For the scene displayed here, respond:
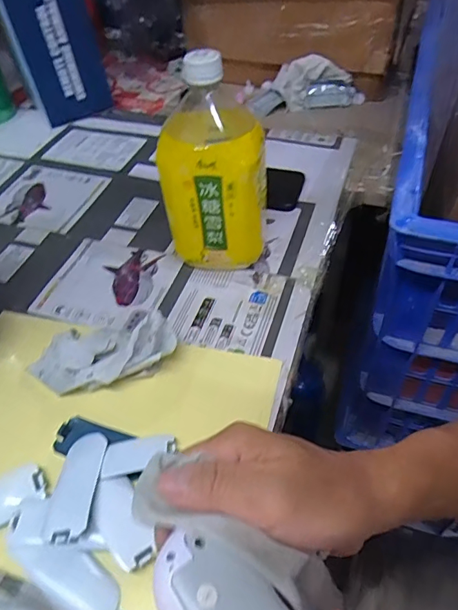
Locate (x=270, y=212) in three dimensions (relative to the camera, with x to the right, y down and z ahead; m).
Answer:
(0.049, -0.110, 0.545)

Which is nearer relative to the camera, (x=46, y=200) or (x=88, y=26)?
(x=46, y=200)

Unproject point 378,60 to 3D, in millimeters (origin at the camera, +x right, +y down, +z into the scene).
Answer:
(229, -373, 702)

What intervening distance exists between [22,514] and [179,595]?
0.523 feet

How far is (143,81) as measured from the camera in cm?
82.9

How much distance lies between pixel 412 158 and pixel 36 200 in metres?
0.455

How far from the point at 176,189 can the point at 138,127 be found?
33.2 cm

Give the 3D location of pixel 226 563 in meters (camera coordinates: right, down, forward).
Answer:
(-0.001, 0.126, 0.223)

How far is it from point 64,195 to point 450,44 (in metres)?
0.601

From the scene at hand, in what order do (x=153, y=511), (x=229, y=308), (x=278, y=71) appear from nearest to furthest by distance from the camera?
(x=153, y=511)
(x=229, y=308)
(x=278, y=71)

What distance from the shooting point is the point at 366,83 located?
0.715 metres

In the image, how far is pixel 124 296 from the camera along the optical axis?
478mm

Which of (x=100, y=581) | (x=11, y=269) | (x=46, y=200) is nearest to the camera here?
(x=100, y=581)

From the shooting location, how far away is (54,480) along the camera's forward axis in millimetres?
346

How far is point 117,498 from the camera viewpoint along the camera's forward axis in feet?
1.063

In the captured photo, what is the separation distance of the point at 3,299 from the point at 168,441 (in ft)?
0.843

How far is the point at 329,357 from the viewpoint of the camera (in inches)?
48.12

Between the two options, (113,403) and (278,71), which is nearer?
(113,403)

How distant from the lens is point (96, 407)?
38.7cm

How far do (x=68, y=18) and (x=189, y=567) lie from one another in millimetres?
697

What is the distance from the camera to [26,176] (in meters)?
0.633

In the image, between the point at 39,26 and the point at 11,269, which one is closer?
the point at 11,269

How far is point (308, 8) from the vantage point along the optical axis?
2.264ft
